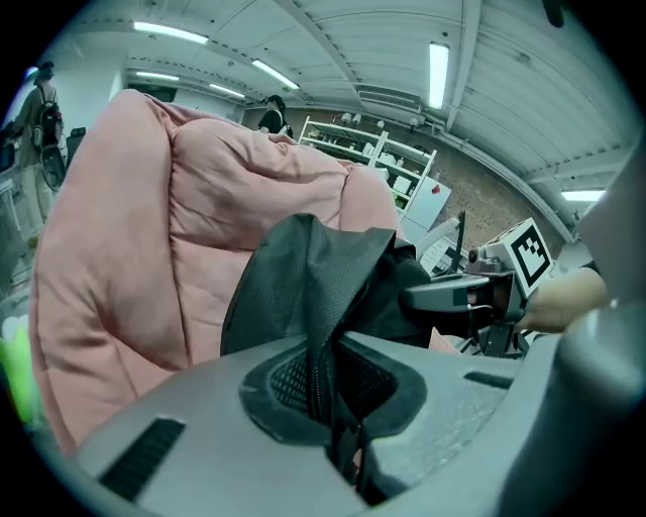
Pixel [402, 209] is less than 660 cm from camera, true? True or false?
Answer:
true
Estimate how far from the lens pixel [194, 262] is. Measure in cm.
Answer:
I'd say 19.5 cm.
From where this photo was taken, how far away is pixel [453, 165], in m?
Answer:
Around 2.286 m.
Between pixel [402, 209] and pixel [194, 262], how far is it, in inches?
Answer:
Looks like 125.0 in.
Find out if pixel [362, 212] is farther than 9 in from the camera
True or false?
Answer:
true
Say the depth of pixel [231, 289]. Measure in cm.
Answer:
23.5 cm.
